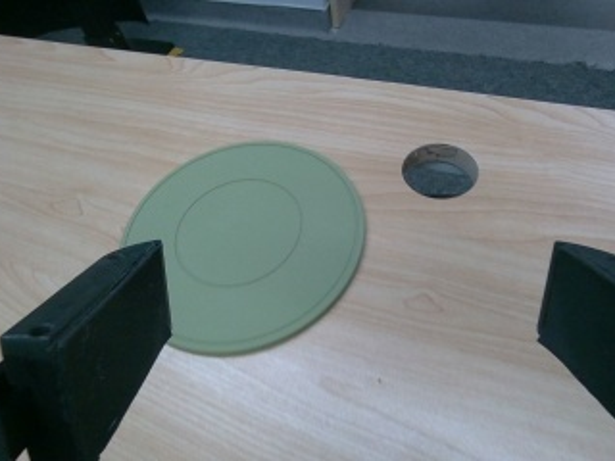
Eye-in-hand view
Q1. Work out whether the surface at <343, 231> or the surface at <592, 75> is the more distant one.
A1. the surface at <592, 75>

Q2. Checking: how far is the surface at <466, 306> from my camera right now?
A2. about 22.5 cm

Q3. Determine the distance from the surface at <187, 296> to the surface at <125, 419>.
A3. about 7.2 cm

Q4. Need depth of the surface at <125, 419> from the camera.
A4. about 21.7 cm

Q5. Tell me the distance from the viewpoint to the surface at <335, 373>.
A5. about 21.5 cm

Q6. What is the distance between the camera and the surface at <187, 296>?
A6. about 25.3 cm

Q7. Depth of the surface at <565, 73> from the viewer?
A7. about 115.7 cm

